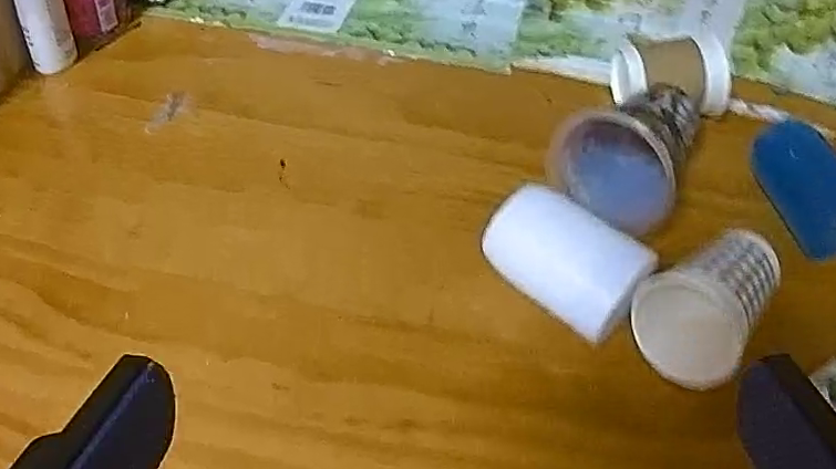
If my eyes are on the blue cup near (814,189) and I'm where the camera is, should I glance left or right to spot the plain white cup near (565,261)?
Answer: Left.
A curtain drawn sideways across the camera's view hides the spray bottle near (40,3) sooner than the checked paper cup near (709,305). Was it drawn from the left or right?
Answer: Left.
Suppose the frame were flipped horizontally; would the brown paper cup near (675,69) then be leftward of the blue cup near (814,189)?
Answer: No.
Sliding the checked paper cup near (709,305) toward the plain white cup near (565,261)? Push it right or left, as the camera sees it?
Answer: Left.
